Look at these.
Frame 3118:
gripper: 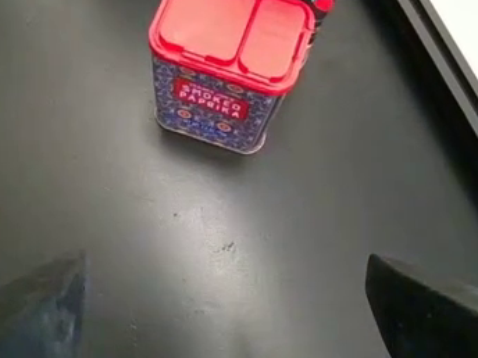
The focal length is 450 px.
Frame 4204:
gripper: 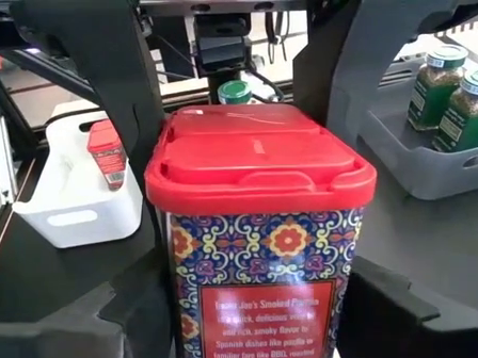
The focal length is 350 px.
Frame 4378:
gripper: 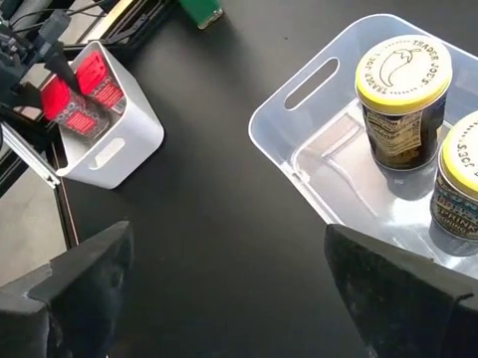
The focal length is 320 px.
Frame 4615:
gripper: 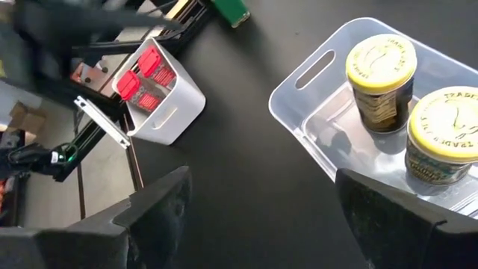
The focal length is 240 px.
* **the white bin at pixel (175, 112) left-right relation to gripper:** Left.
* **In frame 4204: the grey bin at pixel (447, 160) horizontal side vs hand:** Right.
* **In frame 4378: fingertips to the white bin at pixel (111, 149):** 321 millimetres.
